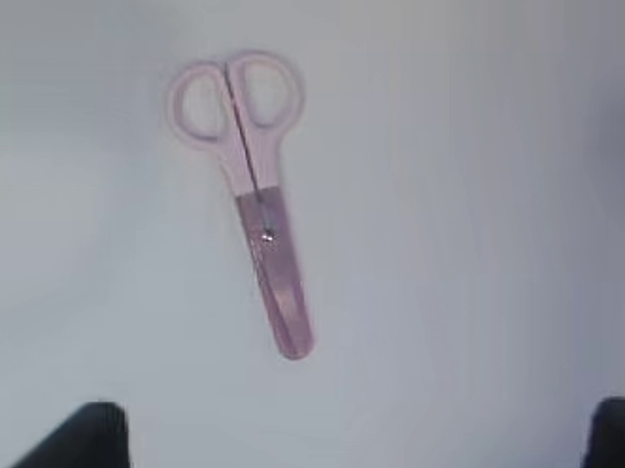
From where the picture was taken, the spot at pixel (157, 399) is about 36.9 cm away.
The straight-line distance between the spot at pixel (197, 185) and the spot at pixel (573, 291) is 16.1 cm.
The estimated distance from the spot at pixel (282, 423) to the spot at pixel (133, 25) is 16.9 cm.
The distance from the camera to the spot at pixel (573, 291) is 38.5 cm.
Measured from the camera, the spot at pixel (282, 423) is 37.4 cm away.
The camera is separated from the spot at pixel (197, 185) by 37.1 cm.
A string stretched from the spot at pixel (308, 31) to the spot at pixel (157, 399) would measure 15.9 cm.
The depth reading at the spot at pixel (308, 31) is 37.5 cm.
